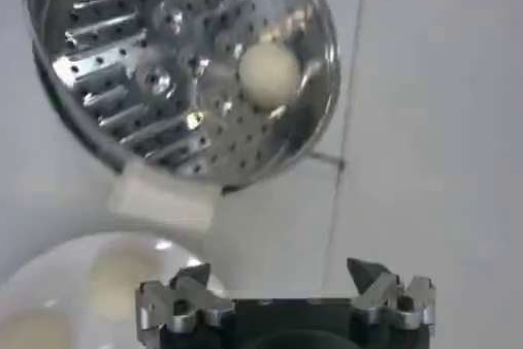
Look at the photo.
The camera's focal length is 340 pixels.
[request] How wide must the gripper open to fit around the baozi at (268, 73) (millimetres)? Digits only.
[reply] 69
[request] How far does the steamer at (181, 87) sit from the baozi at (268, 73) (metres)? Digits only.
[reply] 0.096
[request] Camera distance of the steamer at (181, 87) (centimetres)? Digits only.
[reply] 36.0
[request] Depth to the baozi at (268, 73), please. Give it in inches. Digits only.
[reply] 14.6
